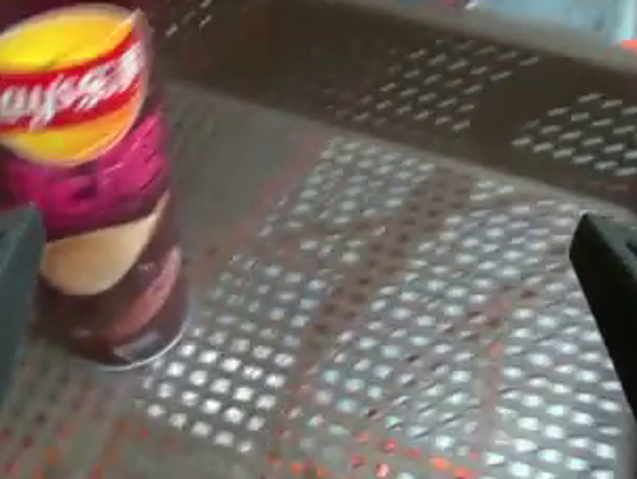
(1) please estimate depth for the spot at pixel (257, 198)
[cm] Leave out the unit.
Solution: 37.6
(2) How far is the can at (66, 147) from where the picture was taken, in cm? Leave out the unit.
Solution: 20.7
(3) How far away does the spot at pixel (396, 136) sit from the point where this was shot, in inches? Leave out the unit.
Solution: 15.8
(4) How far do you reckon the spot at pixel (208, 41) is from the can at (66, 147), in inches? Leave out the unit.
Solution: 8.1
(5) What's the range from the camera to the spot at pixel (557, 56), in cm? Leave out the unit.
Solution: 35.1
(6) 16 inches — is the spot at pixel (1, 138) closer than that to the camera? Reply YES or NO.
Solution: YES
